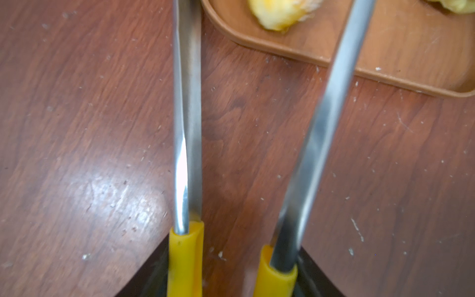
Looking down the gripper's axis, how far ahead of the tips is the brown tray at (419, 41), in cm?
9.1 centimetres

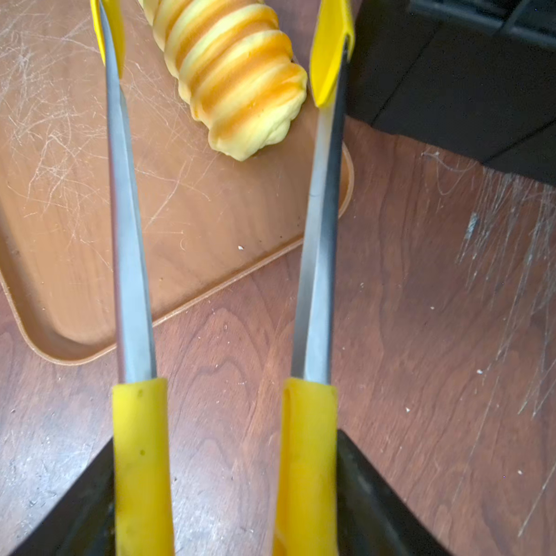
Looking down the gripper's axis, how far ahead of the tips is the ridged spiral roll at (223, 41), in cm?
13.2 centimetres

